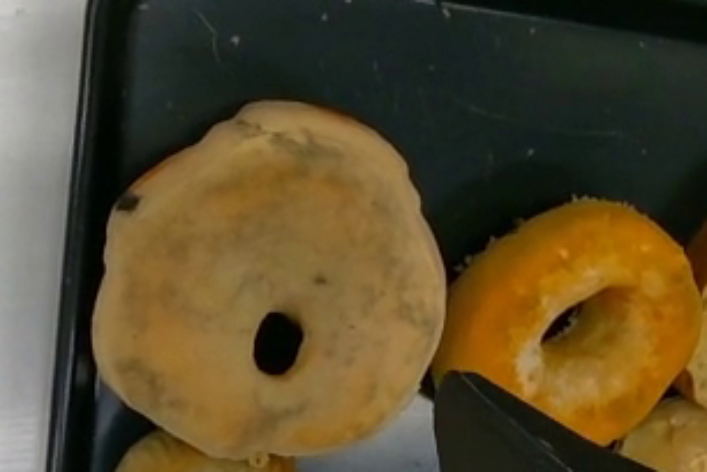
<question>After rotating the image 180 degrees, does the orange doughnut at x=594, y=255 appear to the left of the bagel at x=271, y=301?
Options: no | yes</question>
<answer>yes</answer>
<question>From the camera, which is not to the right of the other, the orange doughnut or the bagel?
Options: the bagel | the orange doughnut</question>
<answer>the bagel</answer>
